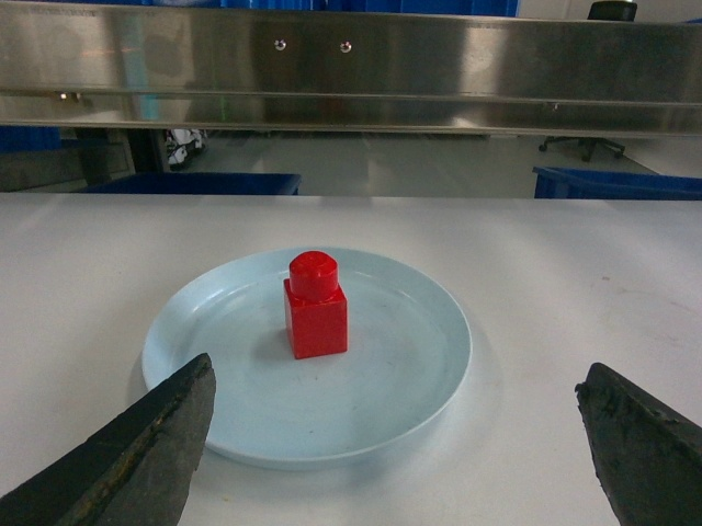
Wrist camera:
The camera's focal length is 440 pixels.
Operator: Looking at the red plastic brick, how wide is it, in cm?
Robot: 3.4
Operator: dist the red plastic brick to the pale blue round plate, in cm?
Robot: 7.1
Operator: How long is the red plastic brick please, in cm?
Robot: 6.3
